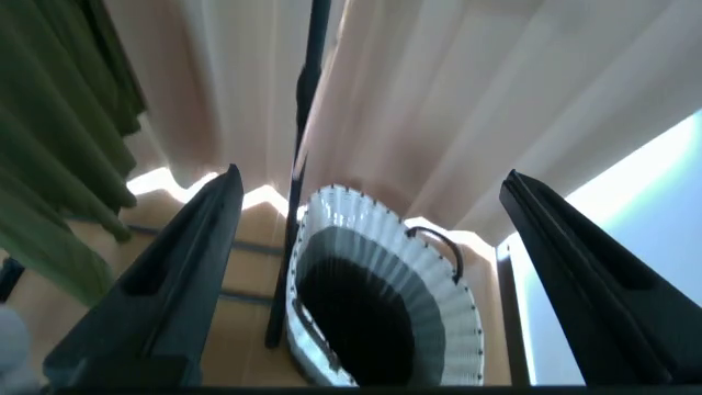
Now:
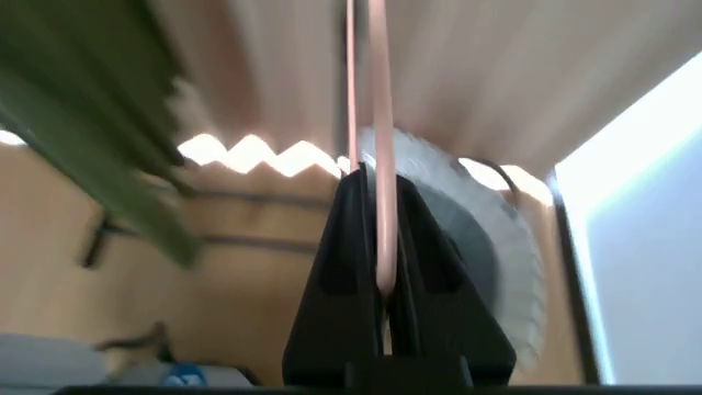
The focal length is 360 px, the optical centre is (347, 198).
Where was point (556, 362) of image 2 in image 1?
out of view
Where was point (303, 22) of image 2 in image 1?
[270, 76]
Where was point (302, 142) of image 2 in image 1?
[263, 187]
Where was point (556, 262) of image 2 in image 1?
[500, 325]
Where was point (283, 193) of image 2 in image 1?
[234, 236]
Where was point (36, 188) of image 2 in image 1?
out of view
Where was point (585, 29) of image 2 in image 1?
[532, 113]
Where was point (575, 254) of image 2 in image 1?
[518, 318]
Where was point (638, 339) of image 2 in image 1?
out of view
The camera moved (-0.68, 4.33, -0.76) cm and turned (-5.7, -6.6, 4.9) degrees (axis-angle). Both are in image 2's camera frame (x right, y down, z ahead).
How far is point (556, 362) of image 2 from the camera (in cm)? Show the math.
Same point in image 1: out of view, so can't triangulate
Depth by eye ~ 100.1 cm
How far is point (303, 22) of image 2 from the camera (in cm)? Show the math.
Same point in image 1: (270, 76)
Lens distortion: small
With the camera's turn undone = (270, 76) rotated by (5.7, 6.6, -4.9) degrees = (299, 43)
Shift in y = 43 - 22 = 21 px
Pixels from centre = 43 - 198 = -155 px
Depth = (focal length * move down - pixels from centre * move ahead) / shift = (360 * 4.33 - (-155) * (-0.76)) / 21 = (1558.8 - 117.8) / 21 = 1441 / 21 = 68.6 cm
